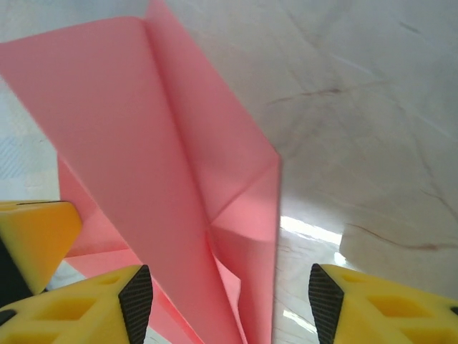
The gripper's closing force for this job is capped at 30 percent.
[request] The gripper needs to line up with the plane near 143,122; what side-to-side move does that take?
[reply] Left 37 millimetres.
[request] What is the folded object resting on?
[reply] A grey marble-look surface.
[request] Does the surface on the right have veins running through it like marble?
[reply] Yes, it has brownish marble-like veins.
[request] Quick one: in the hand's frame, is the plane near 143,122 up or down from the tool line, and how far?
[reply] Up 38 millimetres.
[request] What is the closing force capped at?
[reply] 30 percent
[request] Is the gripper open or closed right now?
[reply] The gripper is open, with its two fingers spread apart.
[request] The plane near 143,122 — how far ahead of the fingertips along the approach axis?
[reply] ~51 millimetres.
